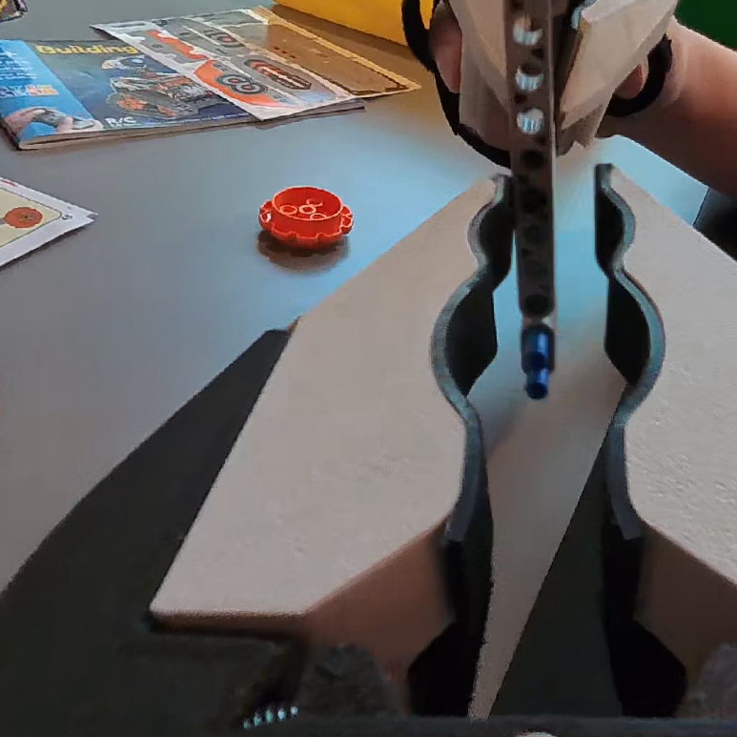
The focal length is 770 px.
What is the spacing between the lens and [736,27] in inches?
28.19

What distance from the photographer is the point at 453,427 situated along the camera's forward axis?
0.275 ft

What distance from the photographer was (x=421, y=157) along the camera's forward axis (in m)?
0.429

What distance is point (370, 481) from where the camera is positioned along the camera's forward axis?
0.264ft

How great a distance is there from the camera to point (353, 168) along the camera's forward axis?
0.411 m

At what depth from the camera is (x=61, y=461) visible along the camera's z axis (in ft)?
0.842

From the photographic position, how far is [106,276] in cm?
32.4

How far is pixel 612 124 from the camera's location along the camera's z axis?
1.061ft

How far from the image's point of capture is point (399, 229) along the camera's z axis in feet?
1.211
